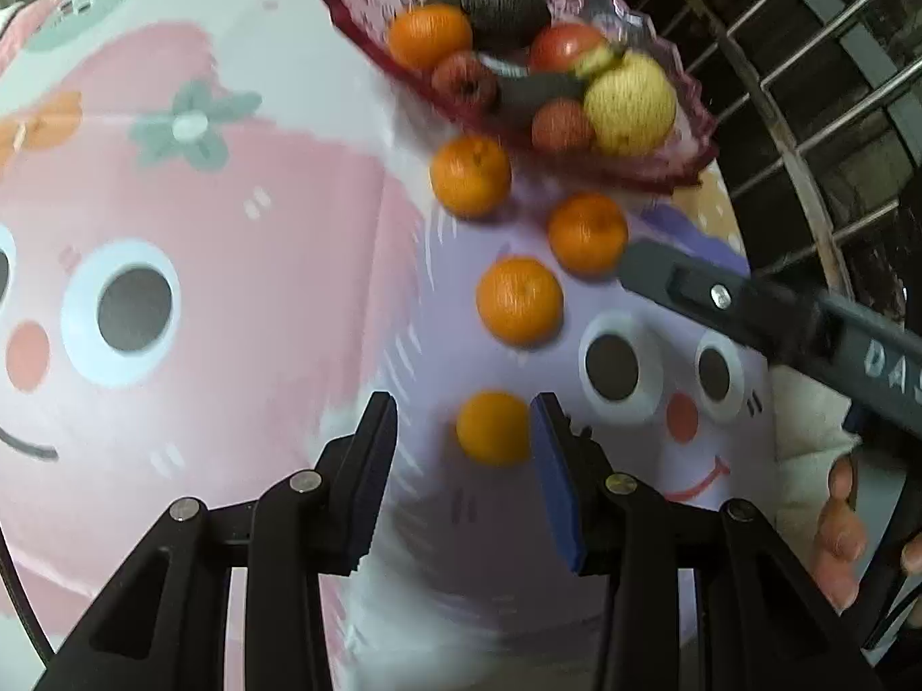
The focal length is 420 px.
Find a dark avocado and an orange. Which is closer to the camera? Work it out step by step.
Dark avocado: pixel (506, 15), depth ≈ 23.0 cm
Orange: pixel (517, 295), depth ≈ 17.6 cm
Compare the depths: 17.6 < 23.0
Closer to the camera: orange
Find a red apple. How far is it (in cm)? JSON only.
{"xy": [559, 42], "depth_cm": 22.4}
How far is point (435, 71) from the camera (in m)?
0.184
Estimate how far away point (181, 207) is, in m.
0.165
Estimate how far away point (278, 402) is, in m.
0.157
